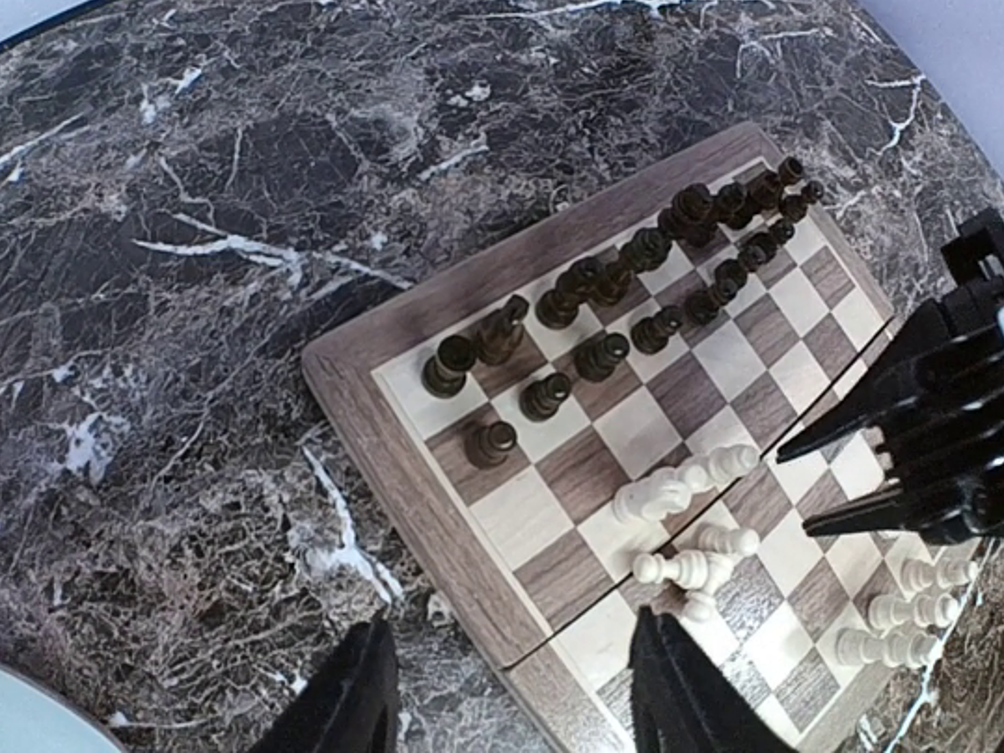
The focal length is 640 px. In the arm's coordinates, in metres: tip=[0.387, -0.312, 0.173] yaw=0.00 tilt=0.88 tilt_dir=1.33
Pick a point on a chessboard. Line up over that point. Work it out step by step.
Chessboard: at (522, 543)
Spot straight below the gripper: (404, 608)
Error right in the picture ≈ 0.041 m
Error up in the picture ≈ 0.026 m
Picture right, in the arm's axes = (cos(yaw), sin(yaw)) = (cos(0.00), sin(0.00)) = (1.000, 0.000)
Picture up, in the arm's axes = (-sin(yaw), cos(yaw)) = (0.000, 1.000)
Move = error right * picture right + error up * picture up = 0.041 * (1.000, 0.000) + 0.026 * (0.000, 1.000) = (0.041, 0.026) m
Goal = tip + move = (0.387, -0.312) + (0.041, 0.026) = (0.428, -0.286) m
Distance to move = sqrt(0.041^2 + 0.026^2) = 0.049 m
Lined up to begin with (within 0.02 m)? 0.049 >= 0.02, so no
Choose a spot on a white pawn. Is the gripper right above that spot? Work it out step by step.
White pawn: at (736, 543)
Spot straight below the gripper: (404, 608)
Error right in the picture ≈ 0.120 m
Error up in the picture ≈ 0.021 m
Picture right, in the arm's axes = (cos(yaw), sin(yaw)) = (cos(0.00), sin(0.00)) = (1.000, 0.000)
Picture up, in the arm's axes = (-sin(yaw), cos(yaw)) = (0.000, 1.000)
Move = error right * picture right + error up * picture up = 0.120 * (1.000, 0.000) + 0.021 * (0.000, 1.000) = (0.120, 0.021) m
Goal = tip + move = (0.387, -0.312) + (0.120, 0.021) = (0.507, -0.291) m
Distance to move = sqrt(0.120^2 + 0.021^2) = 0.122 m
Lined up (within 0.02 m)? 0.122 >= 0.02, so no
